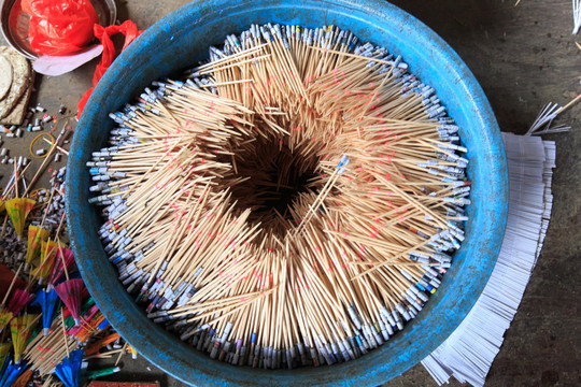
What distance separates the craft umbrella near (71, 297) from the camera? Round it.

78 centimeters.

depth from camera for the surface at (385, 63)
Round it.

68 centimeters.

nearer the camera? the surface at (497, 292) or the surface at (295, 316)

The surface at (295, 316).

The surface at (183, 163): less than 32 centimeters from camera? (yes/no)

No.

